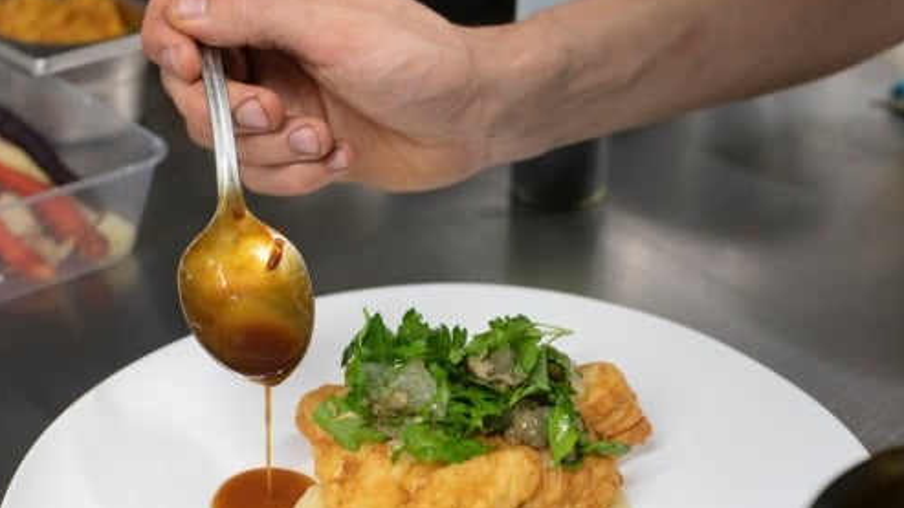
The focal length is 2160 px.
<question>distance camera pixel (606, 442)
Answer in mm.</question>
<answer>Around 815 mm.</answer>
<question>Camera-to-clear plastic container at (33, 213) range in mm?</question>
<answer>935 mm or so.</answer>
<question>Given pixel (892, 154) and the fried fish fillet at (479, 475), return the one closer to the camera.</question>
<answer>The fried fish fillet at (479, 475) is nearer the lens.</answer>
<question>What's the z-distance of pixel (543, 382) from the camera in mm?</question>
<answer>Around 813 mm.</answer>
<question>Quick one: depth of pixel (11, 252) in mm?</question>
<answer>I'd say 927 mm.</answer>
